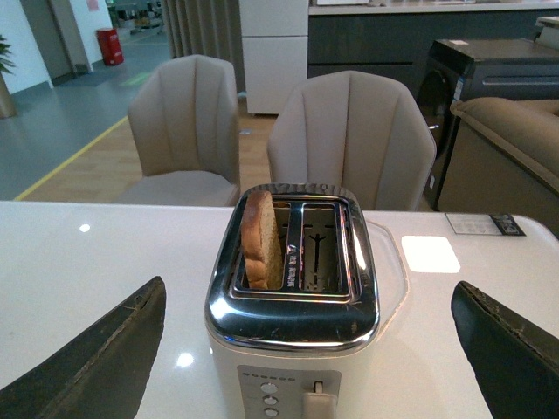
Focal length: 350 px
Looking at this photo, is the point at 255,215 or the point at 63,365 farther from where the picture was taken? Return JSON.
Answer: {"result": "point at 255,215"}
Which one is deeper in the image, the point at 356,337 or the point at 69,217? Return JSON.
Answer: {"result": "point at 69,217"}
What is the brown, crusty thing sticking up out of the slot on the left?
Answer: It is a slice of bread.
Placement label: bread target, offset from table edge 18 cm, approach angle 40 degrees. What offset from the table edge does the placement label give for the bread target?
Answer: The label gives an offset of 18 cm from the table edge.
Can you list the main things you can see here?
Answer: I can see a toaster holding a slice of bread, a white table, two light-coloured chairs, some cabinets, a brown cushioned seat and dark gripper fingers.
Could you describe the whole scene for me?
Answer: A toaster with a shiny metal top stands on a white table, with bread in one of its two slots and the other slot empty. Two light-coloured chairs are on the far side of the table, with cabinets and an open room behind them. Dark gripper fingers reach in from both sides of the view.
Work out how far the toaster at 293,348 is from the camera's viewpoint. Answer in meters. Return JSON.
Answer: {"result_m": 0.267}
Is the bread at 260,240 in front of the lever at 317,396, as seen from the camera? Return JSON.
Answer: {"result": false}
